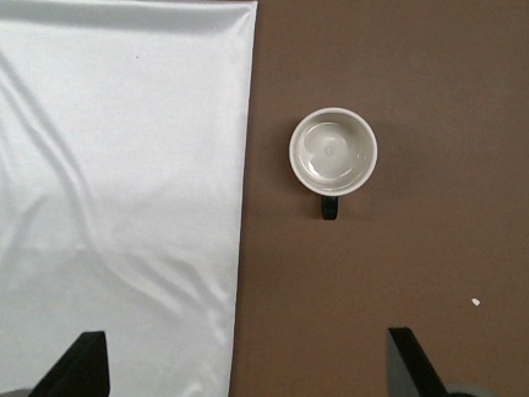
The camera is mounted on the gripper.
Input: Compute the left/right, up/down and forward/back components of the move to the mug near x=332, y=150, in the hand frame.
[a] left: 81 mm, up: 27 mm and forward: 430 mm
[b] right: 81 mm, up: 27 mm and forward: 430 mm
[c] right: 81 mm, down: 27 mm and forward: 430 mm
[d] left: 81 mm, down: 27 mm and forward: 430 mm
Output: b
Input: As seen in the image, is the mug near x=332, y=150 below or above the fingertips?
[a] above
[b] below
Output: a
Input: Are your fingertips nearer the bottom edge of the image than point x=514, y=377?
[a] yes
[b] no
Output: b
